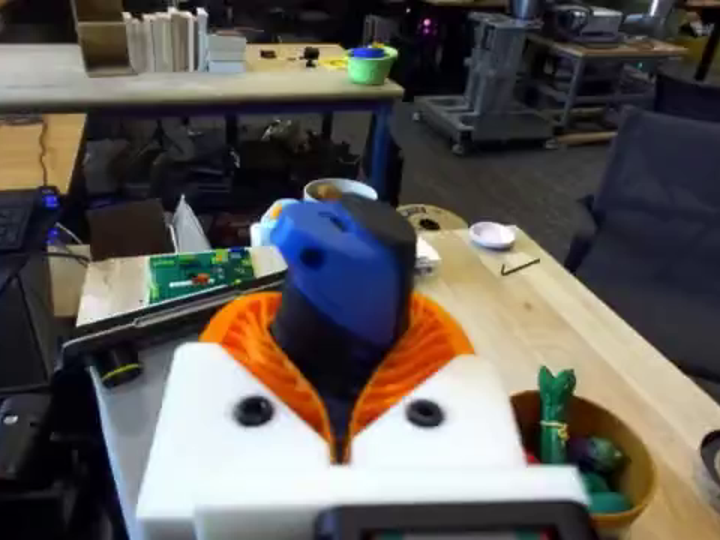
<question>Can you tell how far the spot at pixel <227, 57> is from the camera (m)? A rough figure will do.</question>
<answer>2.1 meters</answer>
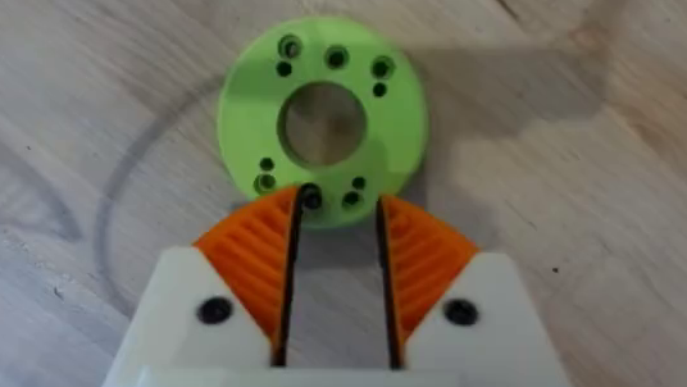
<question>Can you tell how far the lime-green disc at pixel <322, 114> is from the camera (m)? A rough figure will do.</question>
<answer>0.2 meters</answer>
